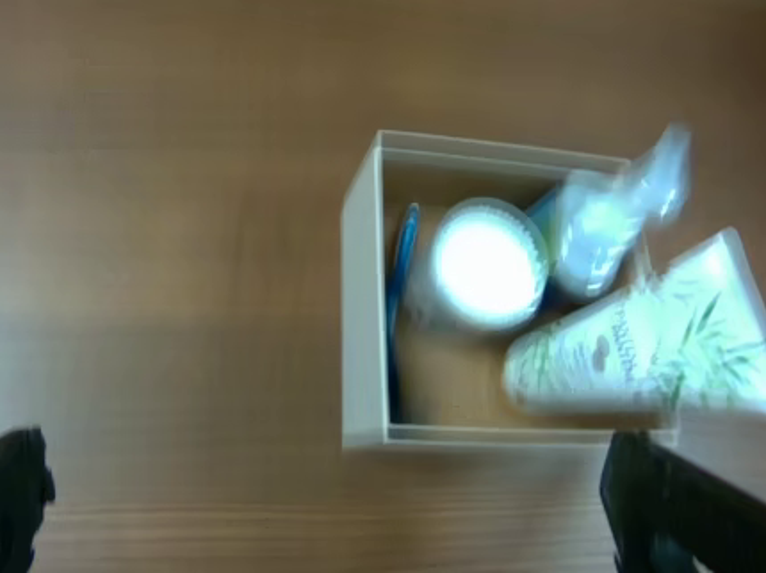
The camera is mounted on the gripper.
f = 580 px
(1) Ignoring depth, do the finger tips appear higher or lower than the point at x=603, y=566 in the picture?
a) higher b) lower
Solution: a) higher
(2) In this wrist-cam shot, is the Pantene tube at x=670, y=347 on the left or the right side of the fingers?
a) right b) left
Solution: a) right
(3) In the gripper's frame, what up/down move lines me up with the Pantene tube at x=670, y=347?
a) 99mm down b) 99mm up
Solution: a) 99mm down
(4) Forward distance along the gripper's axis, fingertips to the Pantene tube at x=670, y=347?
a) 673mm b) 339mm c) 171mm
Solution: c) 171mm
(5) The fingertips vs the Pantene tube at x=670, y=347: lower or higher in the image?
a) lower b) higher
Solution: a) lower
